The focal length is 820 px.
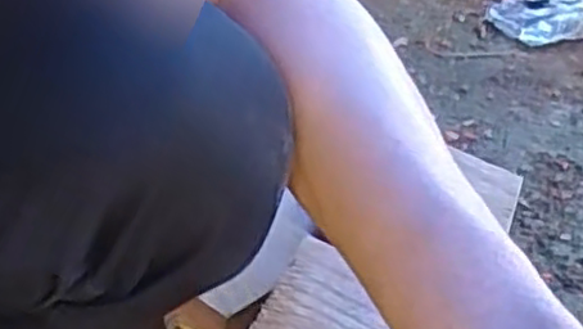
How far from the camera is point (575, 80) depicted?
3.388 feet

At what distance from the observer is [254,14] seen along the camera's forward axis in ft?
1.187

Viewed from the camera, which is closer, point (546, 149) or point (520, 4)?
point (546, 149)

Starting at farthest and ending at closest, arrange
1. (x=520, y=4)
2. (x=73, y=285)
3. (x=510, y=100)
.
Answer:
(x=520, y=4) → (x=510, y=100) → (x=73, y=285)

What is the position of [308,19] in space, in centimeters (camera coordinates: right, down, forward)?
(0.8, -6.2, 35.4)

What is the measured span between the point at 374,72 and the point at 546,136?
0.657 metres

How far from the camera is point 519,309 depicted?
0.281 meters

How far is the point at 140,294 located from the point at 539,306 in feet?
0.487

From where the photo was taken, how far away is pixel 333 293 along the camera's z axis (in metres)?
0.493

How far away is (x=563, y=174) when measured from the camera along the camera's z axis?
0.885 metres

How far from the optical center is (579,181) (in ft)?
2.861

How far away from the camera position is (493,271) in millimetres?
290

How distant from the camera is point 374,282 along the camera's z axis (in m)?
0.318

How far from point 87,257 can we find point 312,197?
0.094 metres

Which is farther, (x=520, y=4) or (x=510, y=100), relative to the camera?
(x=520, y=4)

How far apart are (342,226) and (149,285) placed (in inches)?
3.10

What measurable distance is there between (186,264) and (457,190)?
109 millimetres

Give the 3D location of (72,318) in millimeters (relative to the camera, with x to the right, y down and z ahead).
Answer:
(-84, 59, 319)

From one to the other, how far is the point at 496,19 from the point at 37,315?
964mm

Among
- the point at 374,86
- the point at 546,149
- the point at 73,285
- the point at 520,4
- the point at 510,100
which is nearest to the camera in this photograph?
the point at 73,285

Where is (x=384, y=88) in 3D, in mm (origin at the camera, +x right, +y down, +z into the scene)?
(39, -32, 339)

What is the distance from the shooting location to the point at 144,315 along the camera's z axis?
322 millimetres

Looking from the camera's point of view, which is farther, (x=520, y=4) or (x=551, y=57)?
(x=520, y=4)
